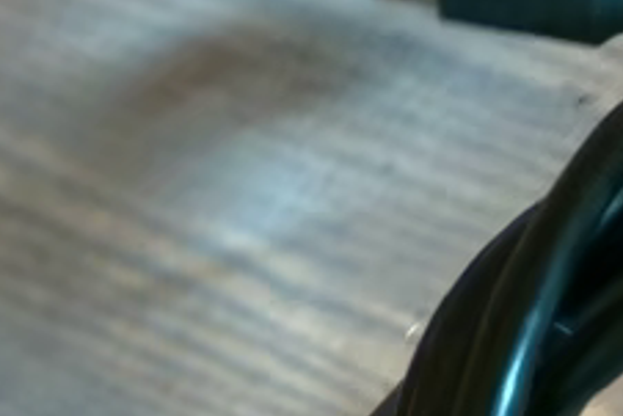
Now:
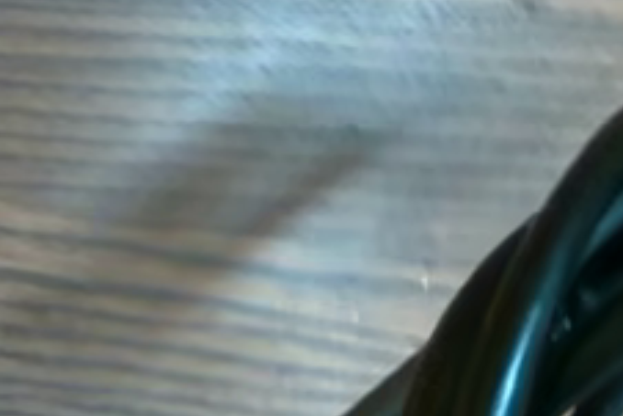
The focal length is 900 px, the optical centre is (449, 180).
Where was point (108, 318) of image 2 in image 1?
[105, 283]
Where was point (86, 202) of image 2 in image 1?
[119, 165]
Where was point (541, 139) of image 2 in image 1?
hidden
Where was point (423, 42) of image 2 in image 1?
[474, 105]
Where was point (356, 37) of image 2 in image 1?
[416, 82]
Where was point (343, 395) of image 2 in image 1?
out of view
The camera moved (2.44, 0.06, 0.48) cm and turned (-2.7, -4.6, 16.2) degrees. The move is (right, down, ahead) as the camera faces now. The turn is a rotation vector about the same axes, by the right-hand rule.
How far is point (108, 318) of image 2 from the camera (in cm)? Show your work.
Same point in image 1: (105, 283)
Lens distortion: small
With the camera's turn undone = (105, 283) rotated by (2.7, 4.6, -16.2) degrees = (221, 318)
Shift in x = 221 - 108 = 113 px
Pixels from centre = 221 - 449 = -228 px
Depth = (focal length * move right - pixels from centre * move ahead) / shift = (900 * 2.44 - (-228) * 0.48) / 113 = (2196 - (-109.44)) / 113 = 2305.44 / 113 = 20.4 cm
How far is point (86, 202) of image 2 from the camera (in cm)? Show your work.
Same point in image 1: (119, 165)
Lens distortion: small
With the camera's turn undone = (119, 165) rotated by (2.7, 4.6, -16.2) degrees = (201, 204)
Shift in x = 201 - 86 = 115 px
Pixels from centre = 201 - 449 = -248 px
Depth = (focal length * move right - pixels from centre * move ahead) / shift = (900 * 2.44 - (-248) * 0.48) / 115 = (2196 - (-119.04)) / 115 = 2315.04 / 115 = 20.1 cm
